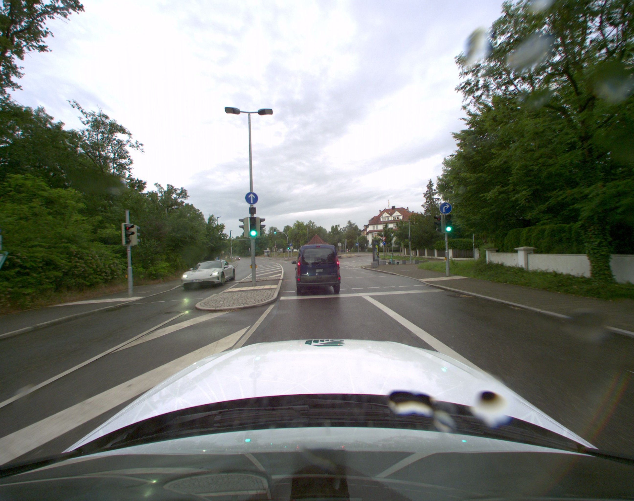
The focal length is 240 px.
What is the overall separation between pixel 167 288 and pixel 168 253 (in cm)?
802

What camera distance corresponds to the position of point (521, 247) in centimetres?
962

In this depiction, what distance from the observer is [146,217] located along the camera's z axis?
19143 millimetres

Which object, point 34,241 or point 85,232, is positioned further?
point 85,232

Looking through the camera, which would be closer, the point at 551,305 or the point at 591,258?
the point at 551,305

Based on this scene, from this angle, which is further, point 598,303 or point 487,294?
point 487,294

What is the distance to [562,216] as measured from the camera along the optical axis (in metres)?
9.87

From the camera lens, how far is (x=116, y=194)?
21.2 meters

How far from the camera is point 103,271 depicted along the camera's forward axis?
491 inches

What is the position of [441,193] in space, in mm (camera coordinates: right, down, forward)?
(11208, -5062, 22082)

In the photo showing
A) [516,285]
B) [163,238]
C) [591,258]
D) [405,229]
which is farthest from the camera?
[405,229]

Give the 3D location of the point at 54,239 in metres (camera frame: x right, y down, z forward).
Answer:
(-12.46, -0.45, 11.06)

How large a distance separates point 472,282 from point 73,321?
1355 centimetres

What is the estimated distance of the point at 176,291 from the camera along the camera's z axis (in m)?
11.7

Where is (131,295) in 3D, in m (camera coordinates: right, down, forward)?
(-8.35, 2.00, 10.44)

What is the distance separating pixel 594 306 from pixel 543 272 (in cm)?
371

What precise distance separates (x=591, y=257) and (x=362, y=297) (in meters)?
6.42

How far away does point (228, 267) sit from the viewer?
1443 centimetres

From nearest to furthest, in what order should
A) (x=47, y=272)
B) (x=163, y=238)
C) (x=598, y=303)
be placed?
1. (x=598, y=303)
2. (x=47, y=272)
3. (x=163, y=238)

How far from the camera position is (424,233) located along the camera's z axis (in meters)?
36.2

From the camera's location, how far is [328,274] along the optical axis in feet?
26.7

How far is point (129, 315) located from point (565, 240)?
1433 cm

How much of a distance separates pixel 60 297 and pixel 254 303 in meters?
9.66
